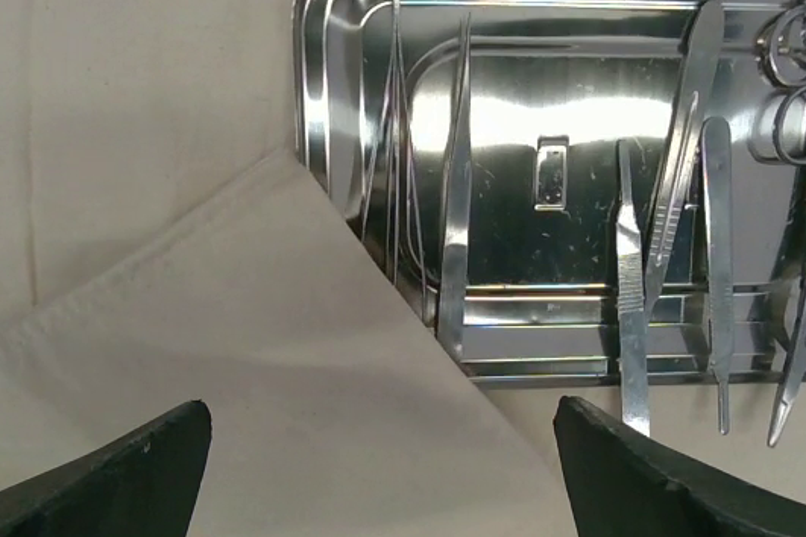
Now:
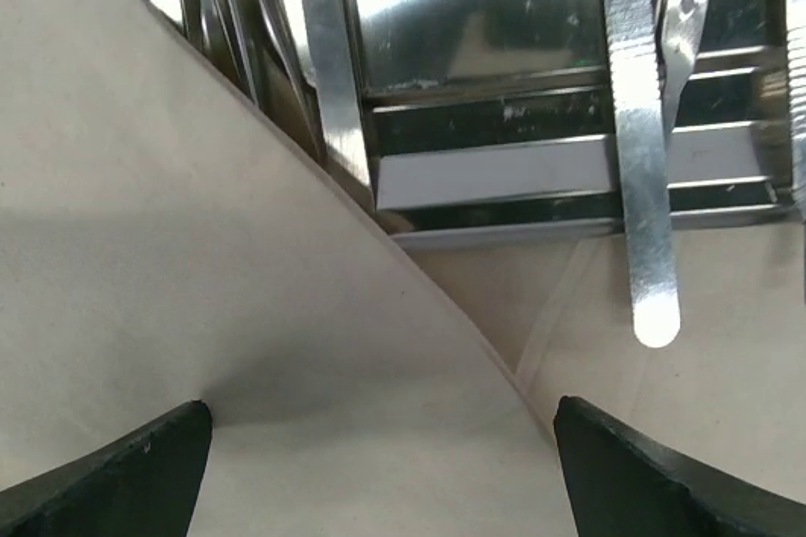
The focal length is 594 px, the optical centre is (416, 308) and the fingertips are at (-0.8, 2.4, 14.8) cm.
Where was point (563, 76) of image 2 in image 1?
[586, 289]
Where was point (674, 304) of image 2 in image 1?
[647, 428]
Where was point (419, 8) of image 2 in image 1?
[507, 243]
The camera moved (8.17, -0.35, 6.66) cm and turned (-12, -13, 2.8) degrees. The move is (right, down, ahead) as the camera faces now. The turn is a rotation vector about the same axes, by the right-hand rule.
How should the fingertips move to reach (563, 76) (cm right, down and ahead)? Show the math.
Match in image 1: (586, 289)
Lens distortion: small
Without the rotation = (586, 289) rotated by (12, 13, -2.8) degrees = (749, 140)
Parallax in x = 749 - 563 = 186 px
Pixels from centre = 749 - 416 = 333 px
Depth = (focal length * move right - pixels from centre * move ahead) / parallax = (594 * 8.17 - 333 * 6.66) / 186 = (4852.98 - 2217.78) / 186 = 2635.2 / 186 = 14.2 cm
Right of the camera = (x - centre x) * depth / focal length = (563 - 416) * 14.2 / 594 = 3.5 cm
Down from the camera = (y - centre y) * depth / focal length = (76 - 308) * 14.2 / 594 = -5.5 cm
From the fingertips = (right, down, depth) - fingertips = (3.5, -5.5, 14.2) - (-0.8, 2.4, 14.8) = (4.3, -7.9, -0.6) cm
Would closing now pinch that exact spot? no
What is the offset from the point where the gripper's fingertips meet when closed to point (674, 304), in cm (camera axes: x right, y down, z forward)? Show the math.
Match in image 1: (647, 428)
Lens distortion: small
Without the rotation = (647, 428) rotated by (12, 13, -2.8) degrees = (817, 292)
Parallax in x = 817 - 674 = 143 px
Pixels from centre = 817 - 416 = 401 px
Depth = (focal length * move right - pixels from centre * move ahead) / parallax = (594 * 8.17 - 401 * 6.66) / 143 = (4852.98 - 2670.66) / 143 = 2182.32 / 143 = 15.3 cm
Right of the camera = (x - centre x) * depth / focal length = (674 - 416) * 15.3 / 594 = 6.6 cm
Down from the camera = (y - centre y) * depth / focal length = (304 - 308) * 15.3 / 594 = -0.1 cm
From the fingertips = (right, down, depth) - fingertips = (6.6, -0.1, 15.3) - (-0.8, 2.4, 14.8) = (7.4, -2.5, 0.5) cm
Would closing now pinch that exact spot? no
